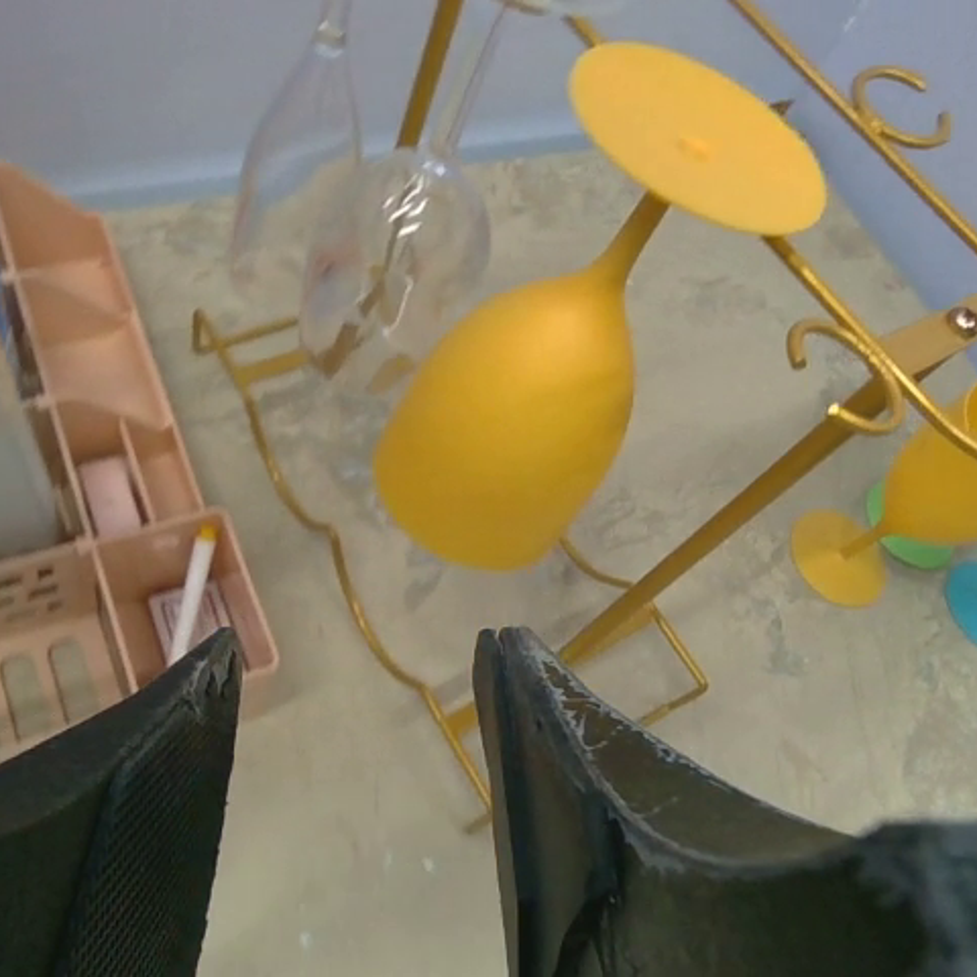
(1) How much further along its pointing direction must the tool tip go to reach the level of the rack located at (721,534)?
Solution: ~13.3cm
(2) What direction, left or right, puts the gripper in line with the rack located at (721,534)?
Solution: Right
